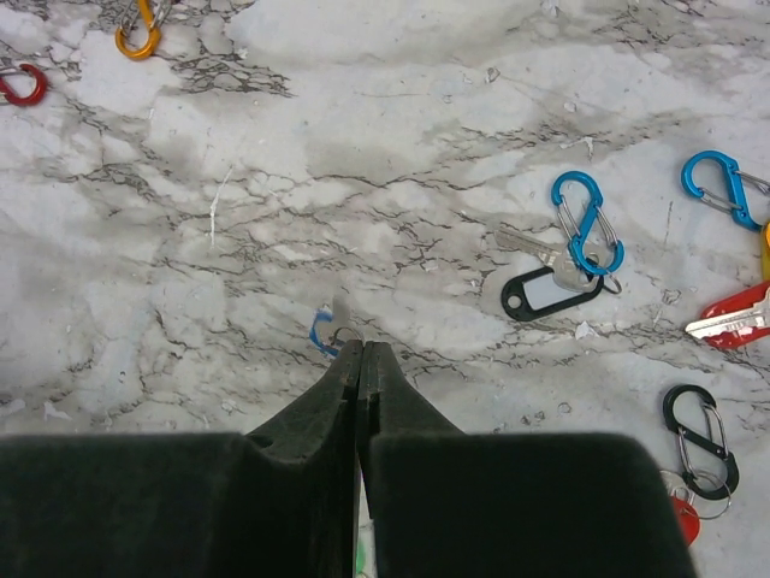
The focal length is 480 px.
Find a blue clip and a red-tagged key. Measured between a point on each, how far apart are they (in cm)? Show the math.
Blue clip: at (579, 235), depth ≈ 21.8 cm
Red-tagged key: at (736, 319), depth ≈ 20.9 cm
Offset across the image ≈ 7.7 cm
Depth offset = 21.8 - 20.9 = 0.9 cm
Distance = sqrt(offset across the image^2 + depth offset^2) = sqrt(7.7^2 + 0.9^2) = 7.8 cm
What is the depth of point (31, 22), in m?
0.27
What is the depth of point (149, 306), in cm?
24.8
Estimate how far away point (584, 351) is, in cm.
22.2
